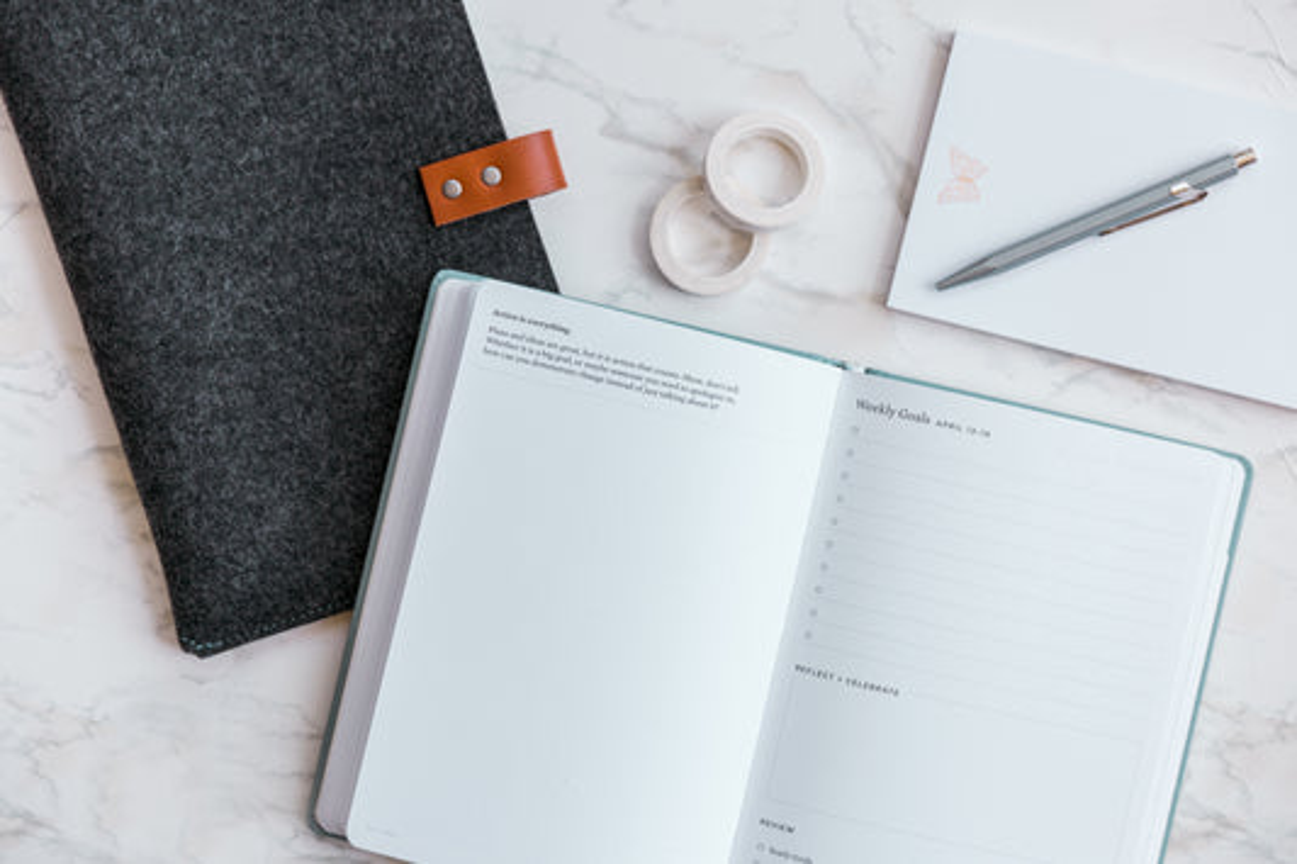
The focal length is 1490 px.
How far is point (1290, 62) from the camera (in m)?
0.608
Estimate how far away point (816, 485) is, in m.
0.580
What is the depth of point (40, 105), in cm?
57.1
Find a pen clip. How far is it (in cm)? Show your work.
Position in the image: (1176, 193)
Edges: (1101, 234), (1205, 191)
Size in the image = √((1205 - 1101)² + (234 - 191)²) = 113 px
Physical size ≈ 4.5 cm
Depth = focal length · physical size / size in the image = 1490 · 4.5 / 113 = 59.3 cm
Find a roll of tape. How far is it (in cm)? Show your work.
Position in the image: (672, 259)
Edges: (658, 203), (738, 285)
Size in the image = √((738 - 658)² + (285 - 203)²) = 115 px
Physical size ≈ 4.7 cm
Depth = focal length · physical size / size in the image = 1490 · 4.7 / 115 = 60.9 cm
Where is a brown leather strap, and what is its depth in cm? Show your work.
Position in the image: (492, 176)
Edges: (429, 195), (556, 156)
Size in the image = √((556 - 429)² + (195 - 156)²) = 133 px
Physical size ≈ 5.3 cm
Depth = focal length · physical size / size in the image = 1490 · 5.3 / 133 = 59.4 cm
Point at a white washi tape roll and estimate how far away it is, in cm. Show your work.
Position in the image: (753, 200)
Edges: (716, 205), (811, 137)
Size in the image = √((811 - 716)² + (205 - 137)²) = 117 px
Physical size ≈ 4.6 cm
Depth = focal length · physical size / size in the image = 1490 · 4.6 / 117 = 58.6 cm
